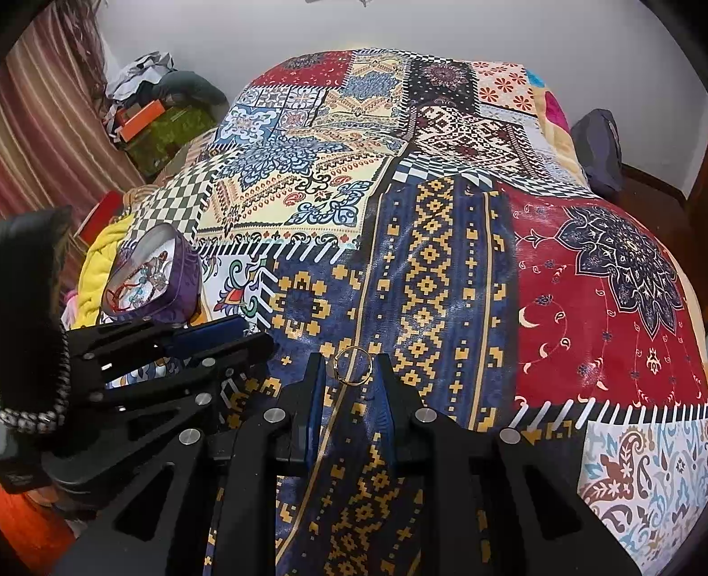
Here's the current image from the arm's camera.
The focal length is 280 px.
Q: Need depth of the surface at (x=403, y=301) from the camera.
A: approximately 15.6cm
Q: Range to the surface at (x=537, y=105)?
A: approximately 39.1cm
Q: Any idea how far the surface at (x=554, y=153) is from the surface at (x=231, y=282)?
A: approximately 53.2cm
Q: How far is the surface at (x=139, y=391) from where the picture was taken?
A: approximately 8.6cm
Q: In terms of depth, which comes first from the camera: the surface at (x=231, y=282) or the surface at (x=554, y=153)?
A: the surface at (x=231, y=282)
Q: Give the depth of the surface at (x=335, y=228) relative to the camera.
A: approximately 17.3cm
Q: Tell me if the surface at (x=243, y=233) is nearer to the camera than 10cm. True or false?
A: false
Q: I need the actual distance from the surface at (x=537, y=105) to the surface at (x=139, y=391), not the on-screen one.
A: approximately 71.1cm
